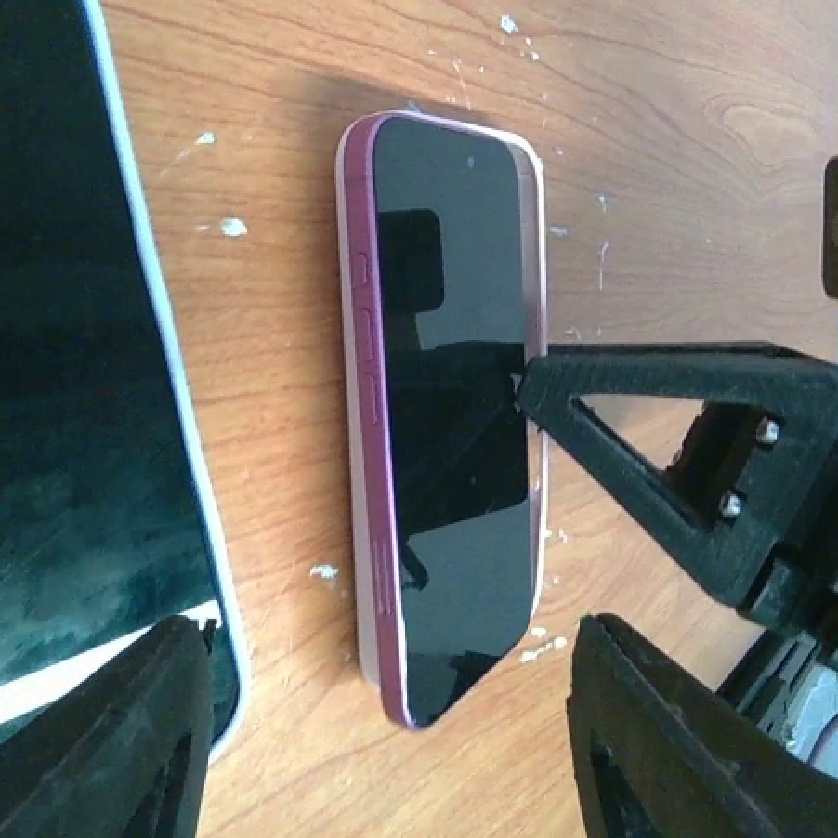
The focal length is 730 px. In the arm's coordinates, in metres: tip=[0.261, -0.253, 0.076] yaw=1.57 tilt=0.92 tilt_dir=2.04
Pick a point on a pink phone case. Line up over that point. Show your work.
Pink phone case: at (376, 550)
Going straight down, the gripper lands at: (161, 575)
Gap right in the picture ≈ 0.060 m
Gap up in the picture ≈ -0.009 m (as if seen from straight overhead; perspective puts the point's pixel above the landing spot)
Picture right, in the arm's axes = (cos(yaw), sin(yaw)) = (cos(1.57), sin(1.57)) = (0.001, 1.000)
Picture up, in the arm's axes = (-sin(yaw), cos(yaw)) = (-1.000, 0.001)
Move = gap right × picture right + gap up × picture up = 0.060 × (0.001, 1.000) + (-0.009) × (-1.000, 0.001) = (0.009, 0.060) m
Goal = tip + move = (0.261, -0.253) + (0.009, 0.060) = (0.270, -0.193) m
Length of the move = √(0.009² + 0.060²) = 0.061 m
Lined up to begin with (within 0.02 m)? 0.061 ≥ 0.02, so no
